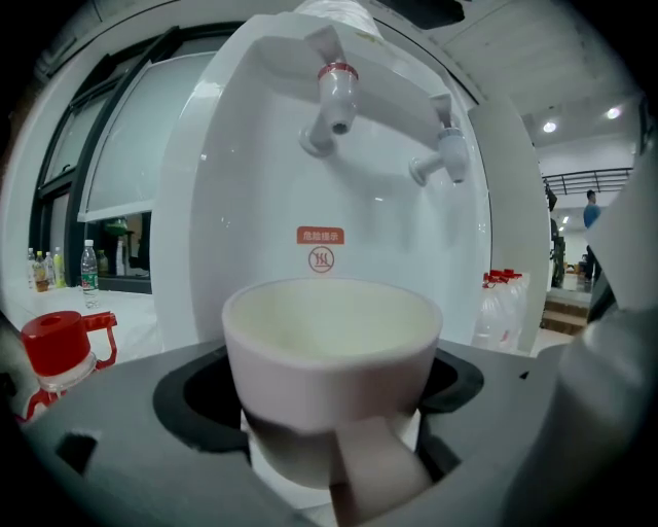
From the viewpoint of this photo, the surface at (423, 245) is 13 centimeters away.
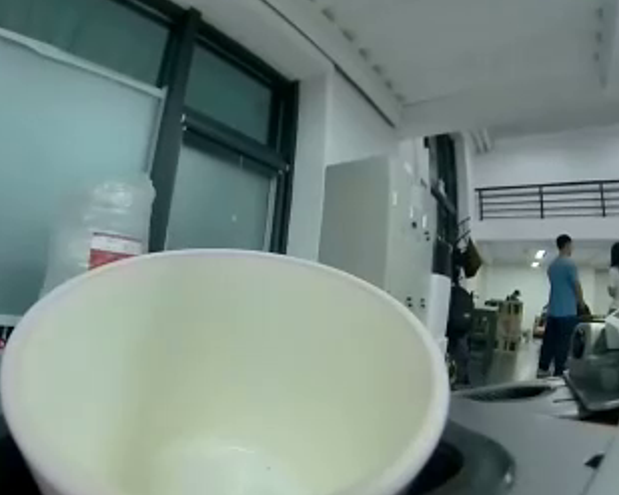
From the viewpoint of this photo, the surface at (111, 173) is 111 centimeters away.
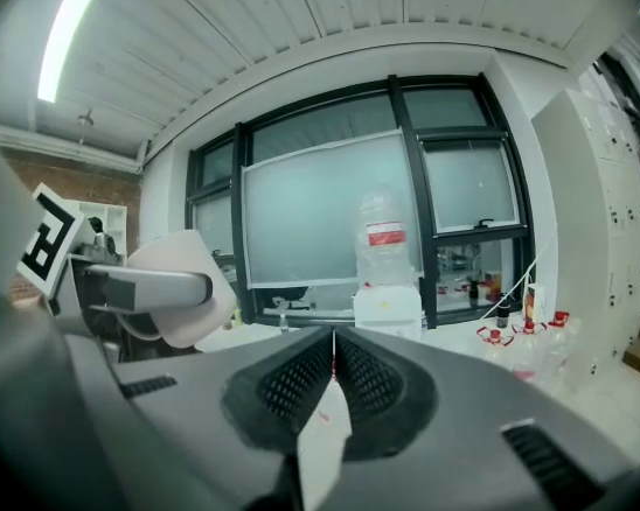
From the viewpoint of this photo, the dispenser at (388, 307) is 71 centimeters away.
